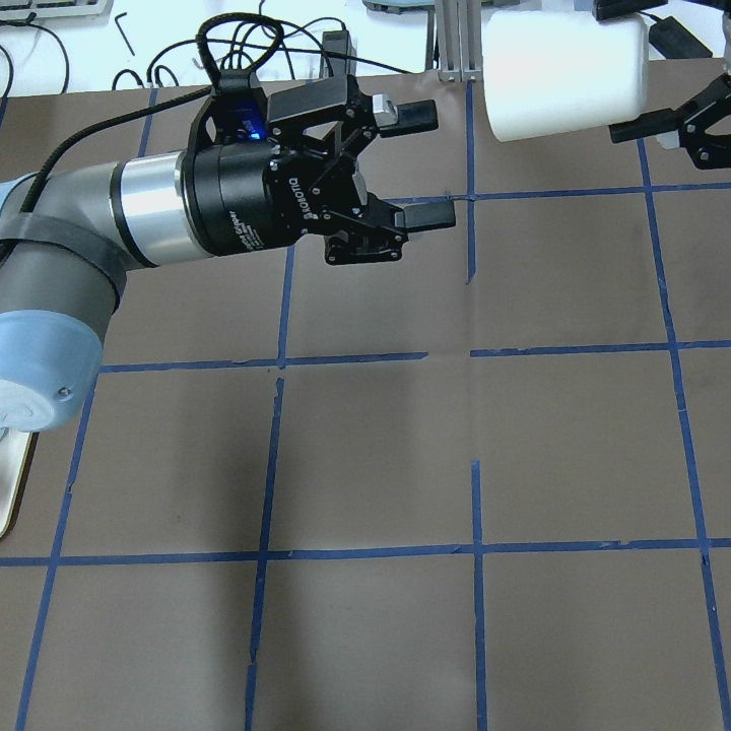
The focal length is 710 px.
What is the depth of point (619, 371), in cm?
86.5
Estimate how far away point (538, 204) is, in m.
0.974
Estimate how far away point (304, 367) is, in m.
0.894
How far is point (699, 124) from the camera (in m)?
0.404
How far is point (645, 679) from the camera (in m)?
0.721
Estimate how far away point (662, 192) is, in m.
0.963
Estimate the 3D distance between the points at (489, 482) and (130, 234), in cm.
47.9
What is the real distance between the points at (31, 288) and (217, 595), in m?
0.466
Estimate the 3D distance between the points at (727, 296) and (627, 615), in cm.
41.5
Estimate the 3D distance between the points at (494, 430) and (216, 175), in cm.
47.1
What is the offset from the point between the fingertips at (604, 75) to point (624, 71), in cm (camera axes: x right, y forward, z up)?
0.7, -1.9, -0.6
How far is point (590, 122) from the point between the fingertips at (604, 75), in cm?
2.7
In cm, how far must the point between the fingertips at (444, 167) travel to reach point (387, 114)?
6.3
